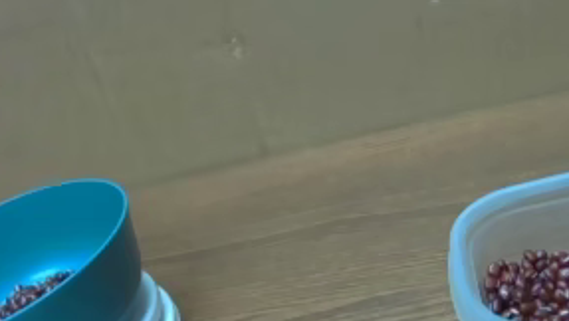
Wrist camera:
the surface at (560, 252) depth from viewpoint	34 centimetres
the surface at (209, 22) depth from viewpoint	62 centimetres
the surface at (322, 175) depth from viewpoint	59 centimetres
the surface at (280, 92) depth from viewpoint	63 centimetres
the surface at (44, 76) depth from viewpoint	67 centimetres
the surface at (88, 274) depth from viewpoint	34 centimetres
